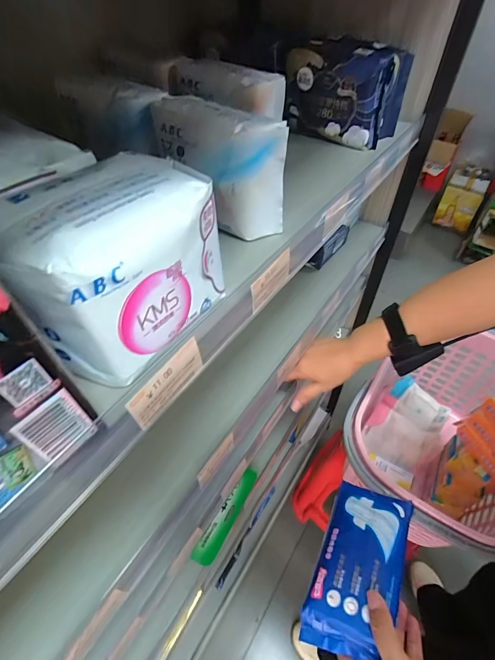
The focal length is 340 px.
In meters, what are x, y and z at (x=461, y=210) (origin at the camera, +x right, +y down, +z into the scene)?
(1.417, -0.772, 2.090)

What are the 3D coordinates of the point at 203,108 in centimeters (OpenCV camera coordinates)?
(-2.8, -16.2, 26.7)

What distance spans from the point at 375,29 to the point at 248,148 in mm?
428

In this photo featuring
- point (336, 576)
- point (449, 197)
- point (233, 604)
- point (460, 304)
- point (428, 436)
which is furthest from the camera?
point (449, 197)

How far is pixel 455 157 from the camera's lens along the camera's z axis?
6.620ft

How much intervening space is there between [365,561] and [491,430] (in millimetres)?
312

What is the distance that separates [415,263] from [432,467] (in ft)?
5.37

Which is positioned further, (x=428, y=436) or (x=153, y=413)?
(x=428, y=436)

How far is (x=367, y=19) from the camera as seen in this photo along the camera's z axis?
469mm

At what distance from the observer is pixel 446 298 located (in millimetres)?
355

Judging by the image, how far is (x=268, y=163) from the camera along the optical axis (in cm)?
26.3

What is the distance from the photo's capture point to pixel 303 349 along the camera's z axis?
1.497ft

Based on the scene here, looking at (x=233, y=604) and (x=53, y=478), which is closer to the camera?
(x=53, y=478)

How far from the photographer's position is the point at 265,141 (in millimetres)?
248

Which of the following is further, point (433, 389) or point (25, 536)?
point (433, 389)

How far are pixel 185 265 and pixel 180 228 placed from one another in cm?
2.0

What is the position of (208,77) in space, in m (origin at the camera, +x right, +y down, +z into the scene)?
(-0.034, -0.251, 0.364)

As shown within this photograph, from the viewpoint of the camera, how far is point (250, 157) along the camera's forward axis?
0.25 meters

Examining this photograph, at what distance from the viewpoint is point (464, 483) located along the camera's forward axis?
538 millimetres

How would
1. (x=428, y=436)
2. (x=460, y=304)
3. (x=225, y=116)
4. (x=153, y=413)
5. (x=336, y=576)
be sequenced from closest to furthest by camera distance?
(x=153, y=413) < (x=225, y=116) < (x=336, y=576) < (x=460, y=304) < (x=428, y=436)

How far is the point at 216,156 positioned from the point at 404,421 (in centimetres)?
59.4

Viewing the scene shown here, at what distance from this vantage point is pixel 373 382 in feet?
1.83

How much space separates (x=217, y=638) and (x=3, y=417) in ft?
3.33
